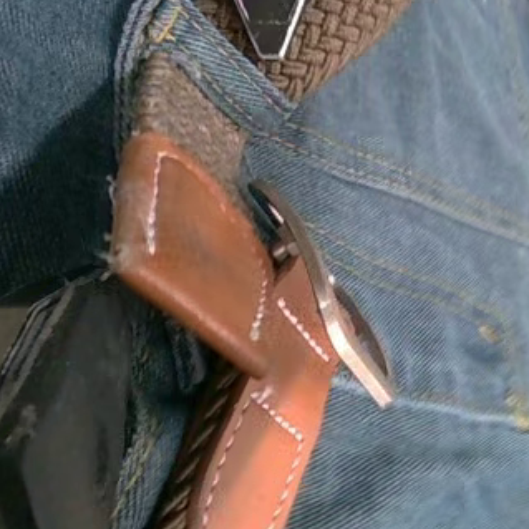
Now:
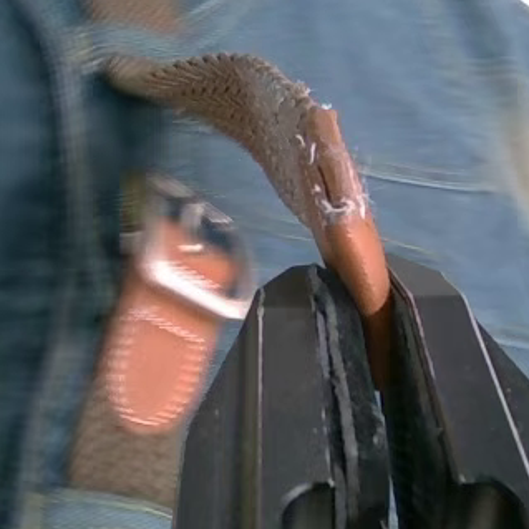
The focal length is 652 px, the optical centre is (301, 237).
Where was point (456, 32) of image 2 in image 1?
[526, 60]
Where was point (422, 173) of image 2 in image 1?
[497, 217]
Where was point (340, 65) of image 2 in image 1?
[436, 69]
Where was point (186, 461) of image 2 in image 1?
on the gripper
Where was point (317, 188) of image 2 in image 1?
moved
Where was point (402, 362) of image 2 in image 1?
on the gripper
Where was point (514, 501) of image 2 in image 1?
on the gripper
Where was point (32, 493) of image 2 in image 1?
out of view
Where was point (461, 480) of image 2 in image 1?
on the gripper
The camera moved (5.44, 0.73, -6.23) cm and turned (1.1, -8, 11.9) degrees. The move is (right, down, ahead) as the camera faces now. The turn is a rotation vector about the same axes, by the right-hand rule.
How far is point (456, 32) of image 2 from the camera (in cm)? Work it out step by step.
Same point in image 1: (526, 60)
Lens distortion: small
Corrected for the turn = (526, 60) rotated by (-1.1, 8, -11.9) degrees = (588, 9)
Parallax in x = 588 - 456 = 132 px
Pixels from centre = 588 - 301 = 287 px
Depth = (focal length * move right - pixels from centre * move ahead) / parallax = (652 * 5.44 - 287 * (-6.23)) / 132 = (3546.88 - (-1788.01)) / 132 = 5334.89 / 132 = 40.4 cm
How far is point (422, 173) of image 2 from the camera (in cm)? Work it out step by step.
Same point in image 1: (497, 217)
Lens distortion: small
Corrected for the turn = (497, 217) rotated by (-1.1, 8, -11.9) degrees = (593, 177)
Parallax in x = 593 - 422 = 171 px
Pixels from centre = 593 - 301 = 292 px
Depth = (focal length * move right - pixels from centre * move ahead) / parallax = (652 * 5.44 - 292 * (-6.23)) / 171 = (3546.88 - (-1819.16)) / 171 = 5366.04 / 171 = 31.4 cm
